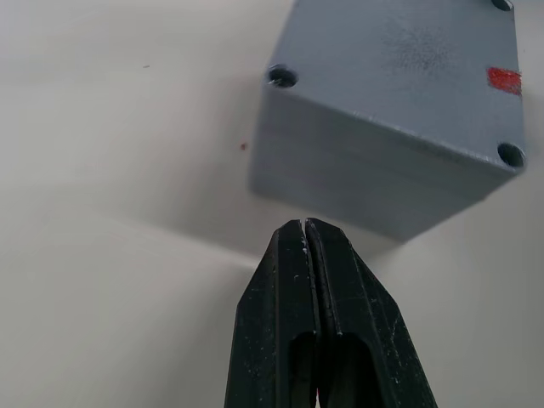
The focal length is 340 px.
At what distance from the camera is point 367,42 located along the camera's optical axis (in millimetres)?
97

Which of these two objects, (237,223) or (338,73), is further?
(237,223)

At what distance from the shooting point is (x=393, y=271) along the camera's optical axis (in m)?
0.121

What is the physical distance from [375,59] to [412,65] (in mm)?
11

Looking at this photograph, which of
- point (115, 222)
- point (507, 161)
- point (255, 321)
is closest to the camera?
point (255, 321)

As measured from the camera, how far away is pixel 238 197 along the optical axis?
0.123 meters

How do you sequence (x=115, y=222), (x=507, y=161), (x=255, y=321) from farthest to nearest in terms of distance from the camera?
(x=115, y=222) > (x=507, y=161) > (x=255, y=321)

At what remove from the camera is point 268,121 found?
92mm

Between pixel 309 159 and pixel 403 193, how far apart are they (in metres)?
0.031

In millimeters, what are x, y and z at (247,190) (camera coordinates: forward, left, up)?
(125, 9, 5)

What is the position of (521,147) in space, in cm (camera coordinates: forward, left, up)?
(8.6, -6.5, 1.4)

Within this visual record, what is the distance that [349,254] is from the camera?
72 mm

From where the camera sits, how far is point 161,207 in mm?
117

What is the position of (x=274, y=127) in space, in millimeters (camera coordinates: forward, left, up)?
(94, 0, 21)

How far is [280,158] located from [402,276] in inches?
2.44

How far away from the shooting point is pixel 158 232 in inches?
4.44

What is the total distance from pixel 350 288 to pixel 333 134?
4.4cm

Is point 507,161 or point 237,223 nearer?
point 507,161

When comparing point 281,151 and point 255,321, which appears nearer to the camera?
point 255,321

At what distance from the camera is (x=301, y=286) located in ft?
0.214

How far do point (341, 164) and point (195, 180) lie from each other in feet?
0.178

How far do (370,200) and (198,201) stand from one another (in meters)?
0.060

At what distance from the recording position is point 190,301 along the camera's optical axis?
10.4 cm
